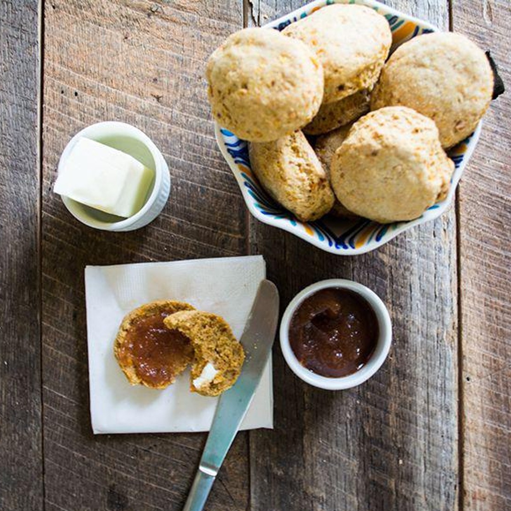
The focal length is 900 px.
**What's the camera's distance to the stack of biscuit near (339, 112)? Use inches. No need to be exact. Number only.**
22

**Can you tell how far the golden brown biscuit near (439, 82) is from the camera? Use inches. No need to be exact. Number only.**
20

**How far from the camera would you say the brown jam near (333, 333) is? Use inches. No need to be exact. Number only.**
24

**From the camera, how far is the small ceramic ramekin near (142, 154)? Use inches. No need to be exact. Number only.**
25

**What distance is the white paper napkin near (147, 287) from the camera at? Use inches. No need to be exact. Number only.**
26

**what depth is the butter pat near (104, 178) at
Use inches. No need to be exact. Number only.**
23

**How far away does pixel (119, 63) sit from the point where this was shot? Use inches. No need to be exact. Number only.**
26

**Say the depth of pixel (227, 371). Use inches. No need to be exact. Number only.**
25

